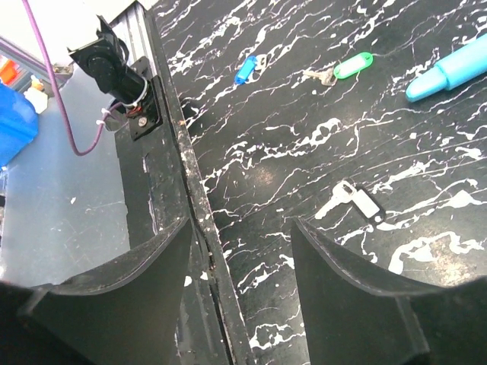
In 3D, how far are the fingertips from the cream key at column 339, row 193? (Unit: centimeters) Format: JSON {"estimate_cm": 21.3}
Left/right offset of the green key at column 346, row 68 with respect to the end effector? (Unit: centimeters) Format: JSON Count right as positive. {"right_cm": 13.1}
Would the gripper still be short of the green key at column 346, row 68 after advancing 60 centimetres in the direction it points? Format: JSON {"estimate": false}
